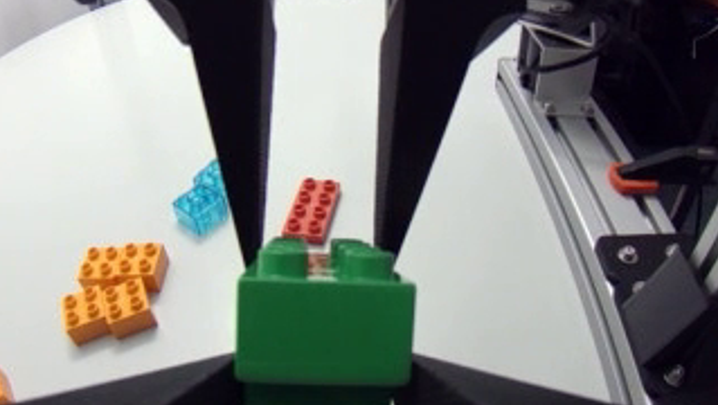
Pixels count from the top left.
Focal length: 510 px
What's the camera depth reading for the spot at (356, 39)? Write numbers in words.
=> sixty-five centimetres
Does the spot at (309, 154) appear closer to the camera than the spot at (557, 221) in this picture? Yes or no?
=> no
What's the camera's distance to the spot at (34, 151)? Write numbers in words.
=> fifty centimetres
